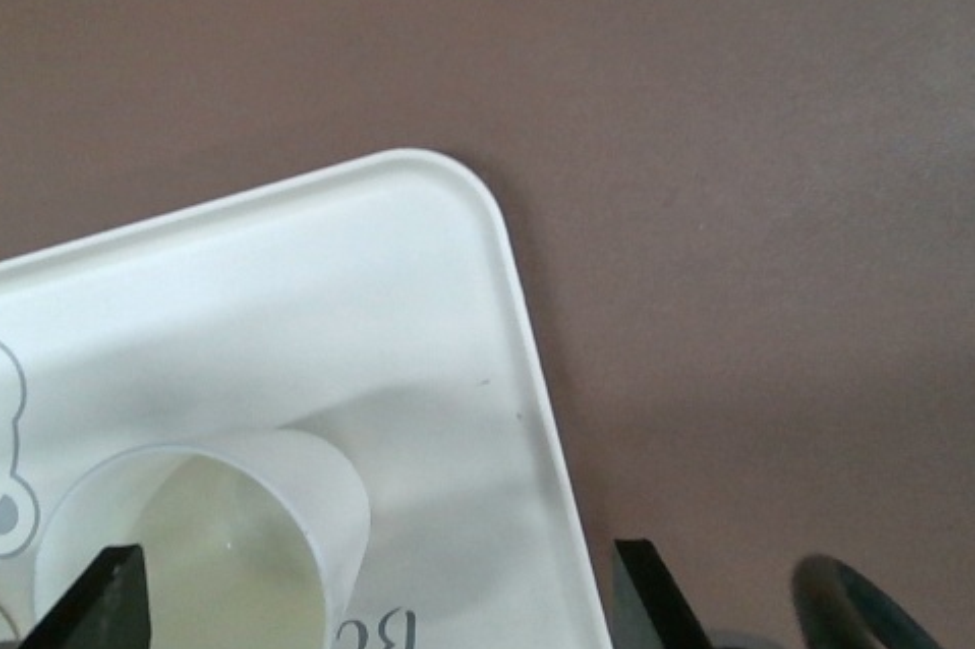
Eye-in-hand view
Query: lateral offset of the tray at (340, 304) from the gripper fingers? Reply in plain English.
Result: About 2cm left, I think.
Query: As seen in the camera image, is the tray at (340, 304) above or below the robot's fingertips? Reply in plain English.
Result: In the camera image, the tray at (340, 304) is above the robot's fingertips.
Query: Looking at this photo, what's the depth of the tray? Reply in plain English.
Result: That's 27cm.
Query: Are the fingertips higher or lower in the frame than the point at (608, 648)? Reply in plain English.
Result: In the frame, the fingertips appear higher than the point at (608, 648).
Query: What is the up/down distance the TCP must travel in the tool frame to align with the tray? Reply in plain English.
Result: That's 4cm up, gripper frame.
